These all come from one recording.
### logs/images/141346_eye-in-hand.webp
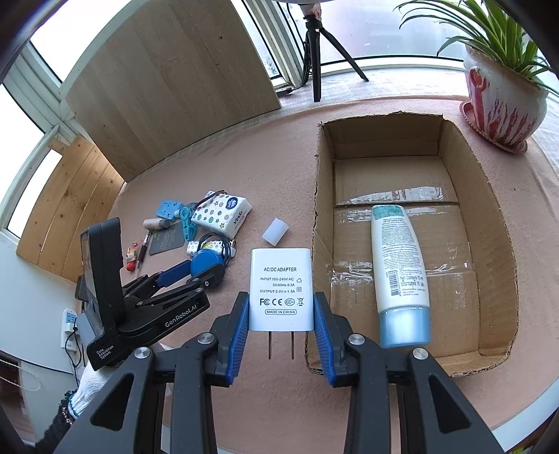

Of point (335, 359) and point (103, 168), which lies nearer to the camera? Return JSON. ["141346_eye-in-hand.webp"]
{"value": "point (335, 359)"}
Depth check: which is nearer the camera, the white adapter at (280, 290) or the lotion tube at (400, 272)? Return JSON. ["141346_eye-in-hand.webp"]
{"value": "white adapter"}
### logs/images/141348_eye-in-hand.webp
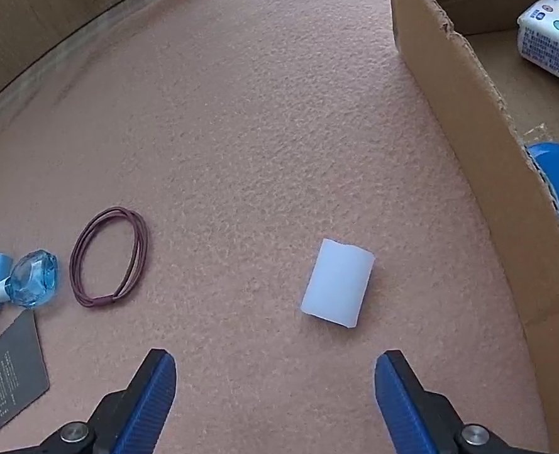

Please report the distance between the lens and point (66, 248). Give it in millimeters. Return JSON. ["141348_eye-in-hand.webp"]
{"value_mm": 197}
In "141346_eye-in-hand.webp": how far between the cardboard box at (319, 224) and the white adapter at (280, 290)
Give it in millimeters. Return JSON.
{"value_mm": 88}
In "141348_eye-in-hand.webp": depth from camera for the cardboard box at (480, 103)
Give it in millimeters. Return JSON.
{"value_mm": 105}
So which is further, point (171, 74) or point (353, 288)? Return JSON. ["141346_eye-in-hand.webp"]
{"value": "point (171, 74)"}
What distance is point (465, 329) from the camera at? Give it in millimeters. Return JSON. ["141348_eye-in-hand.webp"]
{"value_mm": 132}
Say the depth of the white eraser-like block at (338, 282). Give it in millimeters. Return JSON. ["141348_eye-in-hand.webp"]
{"value_mm": 140}
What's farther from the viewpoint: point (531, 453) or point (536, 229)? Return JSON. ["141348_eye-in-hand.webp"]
{"value": "point (536, 229)"}
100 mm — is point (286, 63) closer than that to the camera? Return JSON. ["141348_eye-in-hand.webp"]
{"value": false}
